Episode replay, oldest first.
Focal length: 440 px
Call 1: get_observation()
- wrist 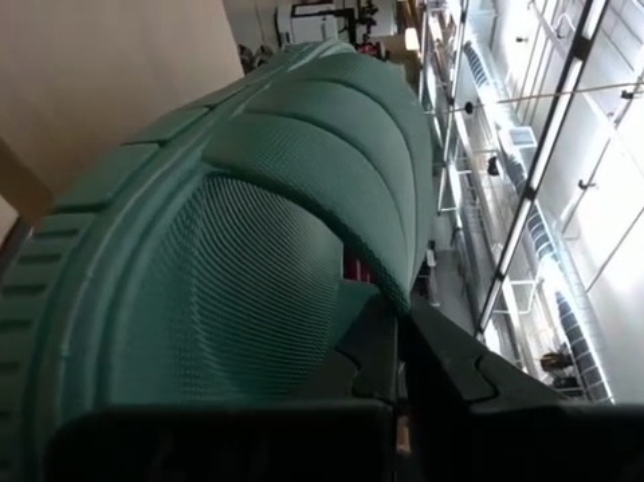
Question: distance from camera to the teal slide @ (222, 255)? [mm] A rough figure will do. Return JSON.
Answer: {"value_mm": 122}

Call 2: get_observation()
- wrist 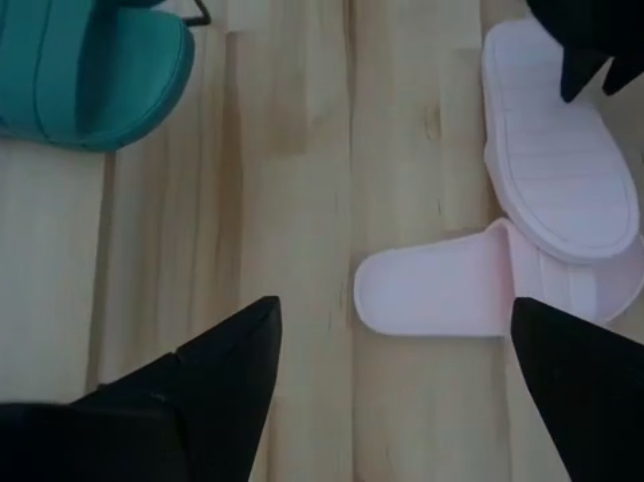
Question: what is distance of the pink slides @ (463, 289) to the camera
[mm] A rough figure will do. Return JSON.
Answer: {"value_mm": 372}

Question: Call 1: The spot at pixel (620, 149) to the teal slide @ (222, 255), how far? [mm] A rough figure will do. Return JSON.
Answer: {"value_mm": 4139}

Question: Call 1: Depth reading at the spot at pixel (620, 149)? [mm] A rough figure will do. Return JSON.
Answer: {"value_mm": 3353}

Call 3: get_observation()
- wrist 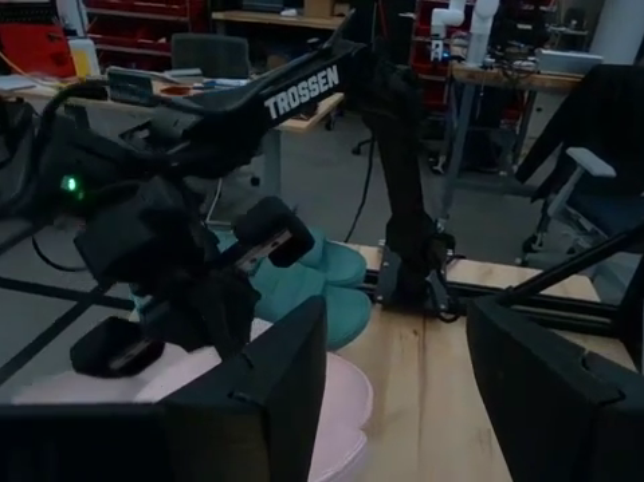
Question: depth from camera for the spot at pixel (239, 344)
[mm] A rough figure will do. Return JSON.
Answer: {"value_mm": 309}

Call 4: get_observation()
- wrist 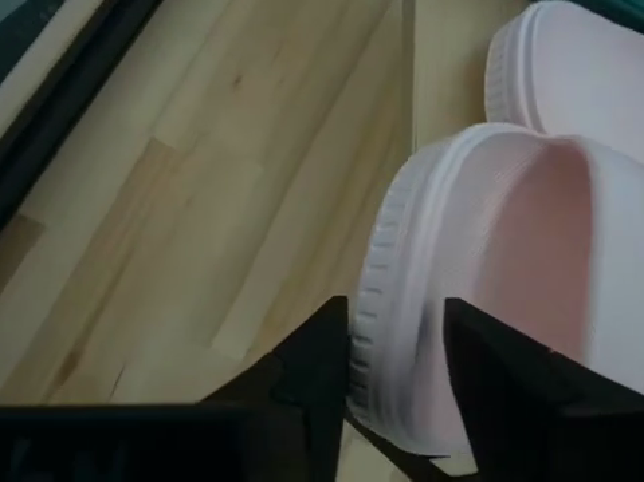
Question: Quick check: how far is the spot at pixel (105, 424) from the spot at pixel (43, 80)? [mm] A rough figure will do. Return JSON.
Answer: {"value_mm": 274}

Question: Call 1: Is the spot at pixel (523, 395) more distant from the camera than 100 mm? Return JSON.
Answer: {"value": false}

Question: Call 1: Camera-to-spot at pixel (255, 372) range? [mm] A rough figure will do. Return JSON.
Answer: {"value_mm": 133}

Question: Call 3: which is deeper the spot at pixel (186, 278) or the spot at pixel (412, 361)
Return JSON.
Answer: {"value": "spot at pixel (412, 361)"}

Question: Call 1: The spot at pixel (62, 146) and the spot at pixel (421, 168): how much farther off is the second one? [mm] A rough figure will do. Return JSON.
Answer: {"value_mm": 28}

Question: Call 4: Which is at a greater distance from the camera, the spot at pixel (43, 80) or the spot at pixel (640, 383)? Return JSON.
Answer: {"value": "spot at pixel (43, 80)"}

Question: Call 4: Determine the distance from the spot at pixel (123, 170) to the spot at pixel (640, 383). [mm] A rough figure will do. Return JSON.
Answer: {"value_mm": 273}

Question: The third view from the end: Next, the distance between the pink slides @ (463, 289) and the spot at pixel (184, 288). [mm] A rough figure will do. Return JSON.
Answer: {"value_mm": 273}

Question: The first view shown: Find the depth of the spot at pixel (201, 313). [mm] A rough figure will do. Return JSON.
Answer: {"value_mm": 117}

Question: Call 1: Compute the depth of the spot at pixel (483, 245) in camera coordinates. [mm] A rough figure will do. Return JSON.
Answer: {"value_mm": 4879}

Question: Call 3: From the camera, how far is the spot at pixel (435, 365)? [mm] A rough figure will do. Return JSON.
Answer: {"value_mm": 643}

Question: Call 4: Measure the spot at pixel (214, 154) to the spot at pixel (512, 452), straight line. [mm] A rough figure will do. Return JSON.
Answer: {"value_mm": 259}

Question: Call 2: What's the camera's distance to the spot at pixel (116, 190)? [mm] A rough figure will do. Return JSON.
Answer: {"value_mm": 329}

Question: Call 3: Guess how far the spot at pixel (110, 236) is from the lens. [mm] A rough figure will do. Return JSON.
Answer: {"value_mm": 291}

